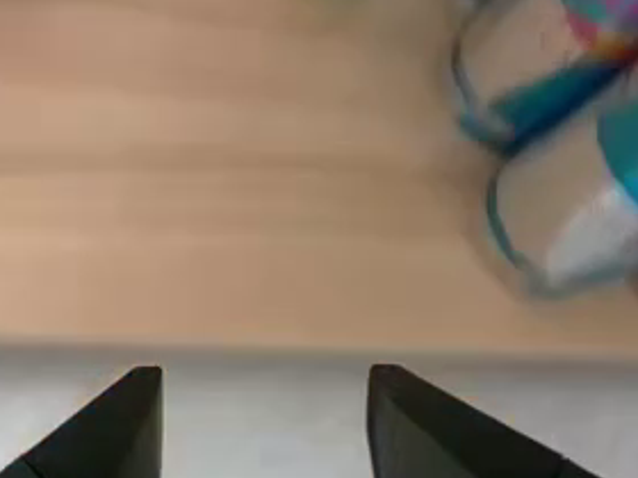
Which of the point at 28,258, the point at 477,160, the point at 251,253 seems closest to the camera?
the point at 28,258

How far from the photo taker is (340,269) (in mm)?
238

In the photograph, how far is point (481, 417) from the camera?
0.090m

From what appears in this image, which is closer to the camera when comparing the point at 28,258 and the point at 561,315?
the point at 28,258

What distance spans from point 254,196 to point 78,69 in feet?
0.229

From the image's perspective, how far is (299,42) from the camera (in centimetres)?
26.8

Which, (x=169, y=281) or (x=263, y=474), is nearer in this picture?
(x=169, y=281)

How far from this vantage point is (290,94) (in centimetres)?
25.7

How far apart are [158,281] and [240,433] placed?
0.235 ft

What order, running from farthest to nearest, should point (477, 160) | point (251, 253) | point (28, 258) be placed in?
point (477, 160) → point (251, 253) → point (28, 258)

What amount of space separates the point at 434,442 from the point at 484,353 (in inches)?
6.63

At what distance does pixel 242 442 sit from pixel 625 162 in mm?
146

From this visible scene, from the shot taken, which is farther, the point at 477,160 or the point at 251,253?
the point at 477,160

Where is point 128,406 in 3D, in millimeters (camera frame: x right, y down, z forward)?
(-23, 20, 86)

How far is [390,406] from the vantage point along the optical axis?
3.76 inches

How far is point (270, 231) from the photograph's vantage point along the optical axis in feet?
0.766

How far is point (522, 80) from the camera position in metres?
0.249

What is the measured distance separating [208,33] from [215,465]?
0.487 feet

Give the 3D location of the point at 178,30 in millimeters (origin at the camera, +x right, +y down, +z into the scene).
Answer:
(-48, -71, 250)

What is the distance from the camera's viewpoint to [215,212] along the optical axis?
0.229m

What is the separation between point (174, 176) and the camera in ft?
0.750

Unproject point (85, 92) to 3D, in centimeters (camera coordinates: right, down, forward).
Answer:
(-7.4, -4.7, 22.8)

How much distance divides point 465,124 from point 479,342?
0.262 feet
